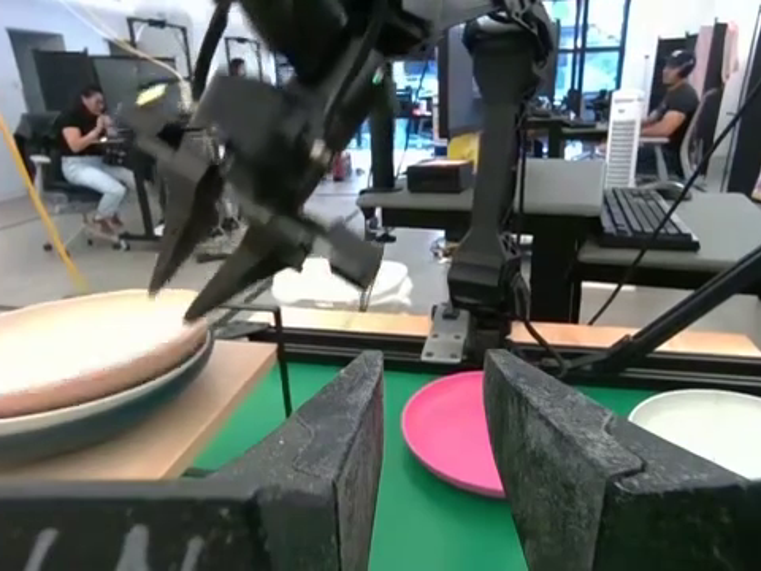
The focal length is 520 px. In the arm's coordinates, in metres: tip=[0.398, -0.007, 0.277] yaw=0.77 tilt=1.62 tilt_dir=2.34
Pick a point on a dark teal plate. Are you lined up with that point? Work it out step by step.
Dark teal plate: pixel (73, 429)
Where the gripper would land if lowered vertically: below the picture
Error right in the picture ≈ -0.177 m
Error up in the picture ≈ 0.134 m
Picture right, in the arm's axes = (cos(yaw), sin(yaw)) = (cos(0.77), sin(0.77)) = (0.718, 0.696)
Picture up, in the arm's axes = (-sin(yaw), cos(yaw)) = (-0.696, 0.718)
Move = error right × picture right + error up × picture up = -0.177 × (0.718, 0.696) + 0.134 × (-0.696, 0.718) = (-0.220, -0.027) m
Target = tip + move = (0.398, -0.007) + (-0.220, -0.027) = (0.178, -0.034) m
Distance to move = √((-0.220)² + (-0.027)²) = 0.222 m
Lined up (within 0.02 m)? 0.222 ≥ 0.02, so no
